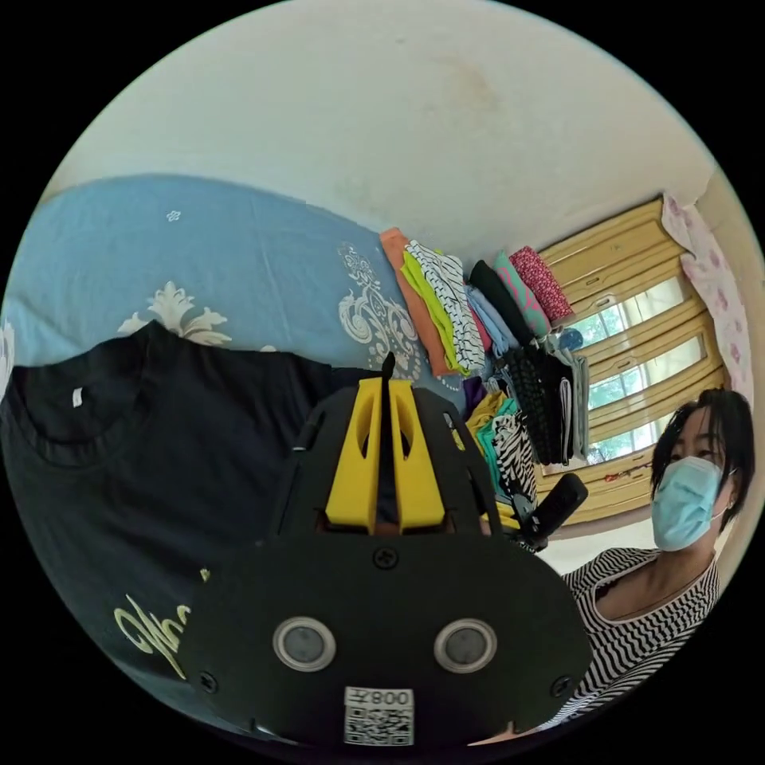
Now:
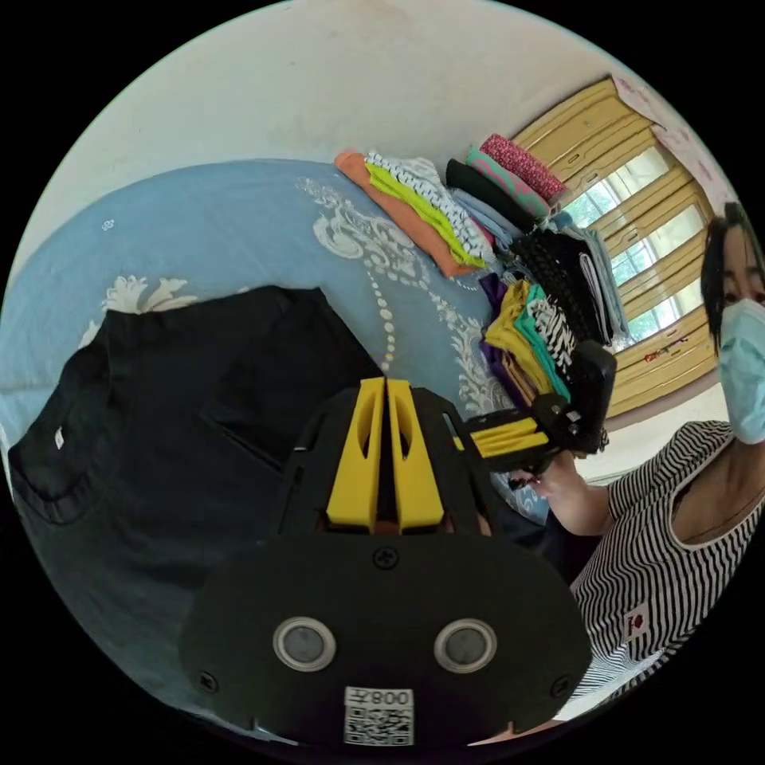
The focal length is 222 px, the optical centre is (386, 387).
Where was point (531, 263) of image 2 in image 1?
[516, 376]
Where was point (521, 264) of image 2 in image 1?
[507, 374]
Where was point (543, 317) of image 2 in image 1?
[504, 433]
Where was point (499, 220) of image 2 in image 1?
[502, 327]
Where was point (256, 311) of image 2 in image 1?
[273, 373]
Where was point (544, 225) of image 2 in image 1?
[541, 342]
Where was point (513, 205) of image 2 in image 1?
[519, 319]
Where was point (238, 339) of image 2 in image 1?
[253, 392]
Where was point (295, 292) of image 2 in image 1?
[308, 363]
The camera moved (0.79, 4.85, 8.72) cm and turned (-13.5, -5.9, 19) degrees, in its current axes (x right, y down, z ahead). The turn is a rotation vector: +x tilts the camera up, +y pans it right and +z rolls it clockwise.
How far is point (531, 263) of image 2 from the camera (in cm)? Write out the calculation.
In image 1: (516, 376)
Lens distortion: too large to triangulate
Estimated depth ≈ 73.7 cm
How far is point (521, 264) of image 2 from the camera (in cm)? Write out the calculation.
In image 1: (507, 374)
Lens distortion: too large to triangulate
Estimated depth ≈ 78.3 cm
